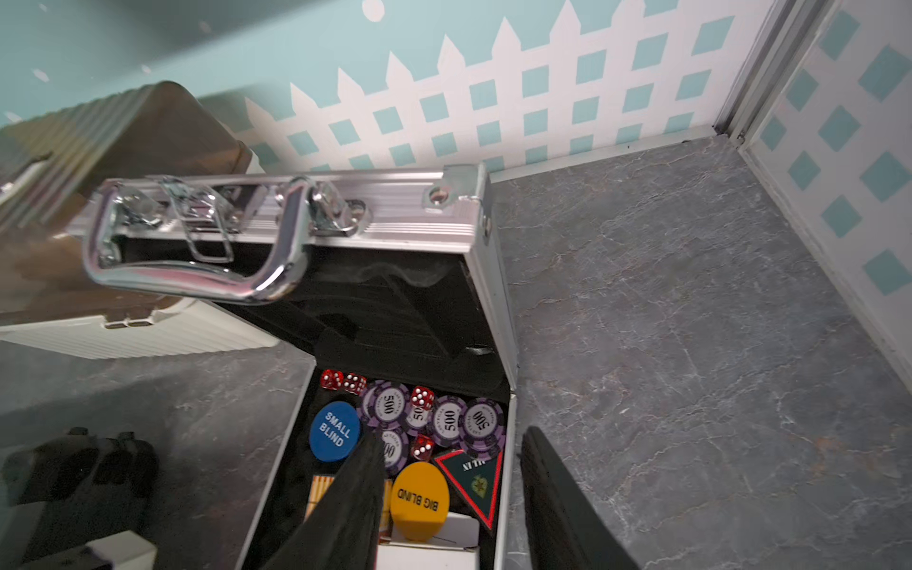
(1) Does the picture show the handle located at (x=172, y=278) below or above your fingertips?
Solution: above
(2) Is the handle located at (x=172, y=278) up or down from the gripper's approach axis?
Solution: up
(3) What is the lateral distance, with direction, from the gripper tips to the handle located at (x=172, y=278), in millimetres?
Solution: 104 millimetres left
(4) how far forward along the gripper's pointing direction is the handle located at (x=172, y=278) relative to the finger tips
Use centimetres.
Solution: 4.2 centimetres
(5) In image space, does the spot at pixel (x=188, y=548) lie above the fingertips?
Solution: no
